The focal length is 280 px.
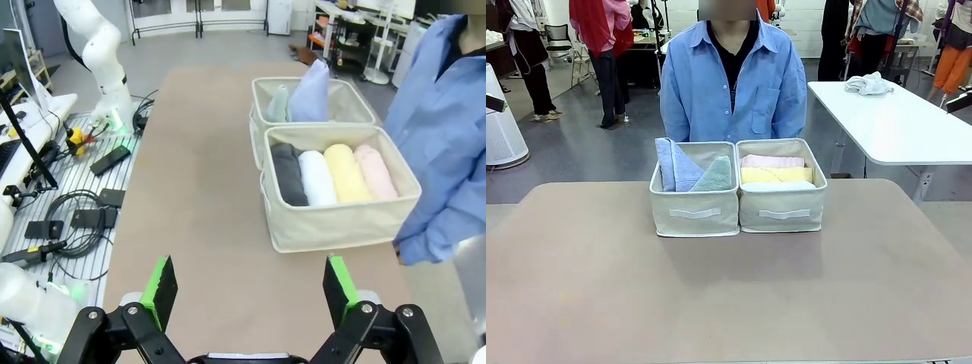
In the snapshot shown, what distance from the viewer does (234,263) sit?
51.4 cm

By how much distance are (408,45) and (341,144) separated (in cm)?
282.0

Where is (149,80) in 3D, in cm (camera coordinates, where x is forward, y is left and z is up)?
(270.4, 100.8, 115.7)

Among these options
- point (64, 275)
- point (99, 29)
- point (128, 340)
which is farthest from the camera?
point (99, 29)

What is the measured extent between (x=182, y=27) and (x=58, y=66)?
2.099 m

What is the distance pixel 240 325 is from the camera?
0.434 meters

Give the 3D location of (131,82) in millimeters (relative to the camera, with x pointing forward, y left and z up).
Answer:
(2703, 1233, 1152)

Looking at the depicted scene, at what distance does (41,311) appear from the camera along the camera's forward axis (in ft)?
1.342

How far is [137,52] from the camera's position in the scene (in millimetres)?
3313

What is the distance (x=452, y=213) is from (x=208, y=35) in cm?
403.0

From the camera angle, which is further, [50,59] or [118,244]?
[50,59]

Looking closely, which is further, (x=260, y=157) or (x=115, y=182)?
(x=115, y=182)

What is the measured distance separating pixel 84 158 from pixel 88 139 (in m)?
0.076

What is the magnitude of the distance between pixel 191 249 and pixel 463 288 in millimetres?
1778

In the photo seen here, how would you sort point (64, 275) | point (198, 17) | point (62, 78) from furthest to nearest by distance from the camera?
point (198, 17) > point (62, 78) > point (64, 275)

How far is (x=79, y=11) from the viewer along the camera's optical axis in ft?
2.028

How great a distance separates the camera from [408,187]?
1.580 feet

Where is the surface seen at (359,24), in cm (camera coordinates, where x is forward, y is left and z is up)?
(261.2, -134.8, 190.2)

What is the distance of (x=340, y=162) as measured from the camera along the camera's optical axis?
1.883 feet

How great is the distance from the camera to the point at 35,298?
0.399 metres

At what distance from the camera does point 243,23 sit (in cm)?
374.2

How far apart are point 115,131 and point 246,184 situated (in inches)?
25.24

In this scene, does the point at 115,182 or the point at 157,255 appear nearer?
the point at 157,255
